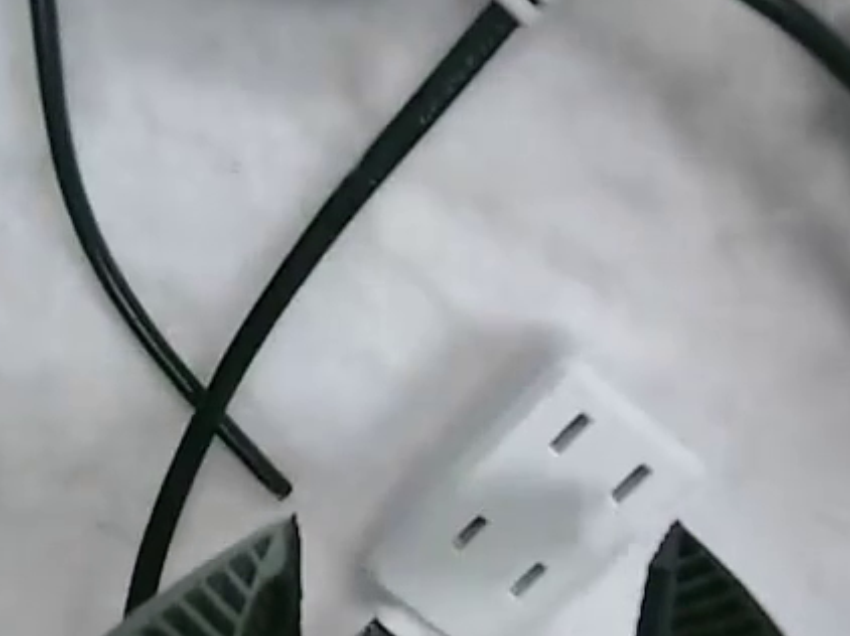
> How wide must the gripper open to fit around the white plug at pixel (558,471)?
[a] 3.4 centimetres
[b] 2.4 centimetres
[a]
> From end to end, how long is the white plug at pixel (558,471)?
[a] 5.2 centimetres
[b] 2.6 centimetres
[a]
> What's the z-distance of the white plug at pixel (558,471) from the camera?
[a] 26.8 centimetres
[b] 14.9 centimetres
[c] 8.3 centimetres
[b]
